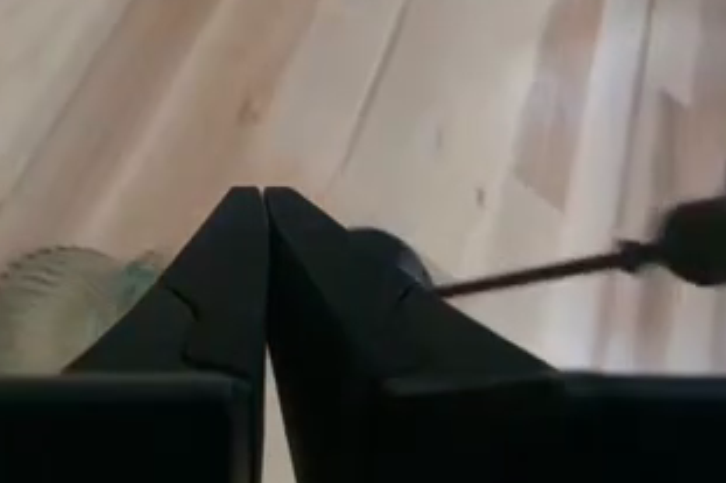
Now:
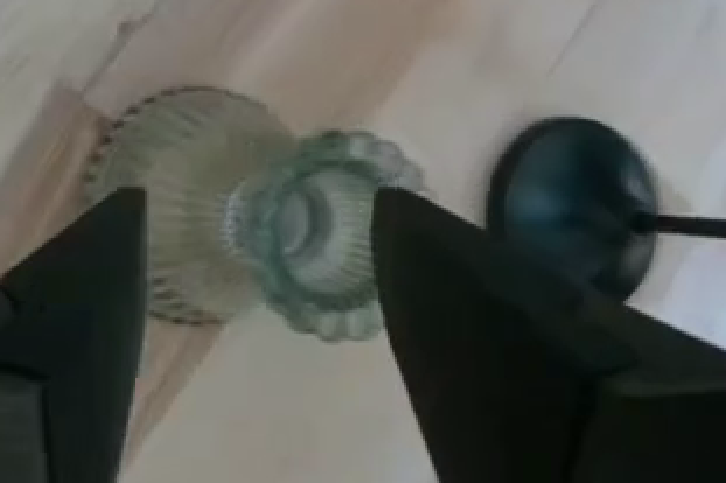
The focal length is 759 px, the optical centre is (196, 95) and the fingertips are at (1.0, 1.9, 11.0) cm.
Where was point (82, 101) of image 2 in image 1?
out of view
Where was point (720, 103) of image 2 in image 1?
[464, 200]
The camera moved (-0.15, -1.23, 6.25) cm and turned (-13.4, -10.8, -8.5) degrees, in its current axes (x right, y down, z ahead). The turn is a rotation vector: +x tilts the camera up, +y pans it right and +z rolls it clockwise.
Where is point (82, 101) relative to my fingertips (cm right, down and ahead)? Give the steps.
In image 1: out of view, so can't triangulate
Depth ≈ 21.4 cm
Right of the camera = (x − centre x) × depth / focal length = (82 − 196) × 21.4 / 759 = -3.2 cm
Down from the camera = (y − centre y) × depth / focal length = (101 − 95) × 21.4 / 759 = 0.2 cm
From the fingertips = (right, down, depth) − fingertips = (-3.2, 0.2, 21.4) − (1.0, 1.9, 11.0) = (-4.2, -1.7, 10.4) cm
Would the fingertips close on that exact spot? no
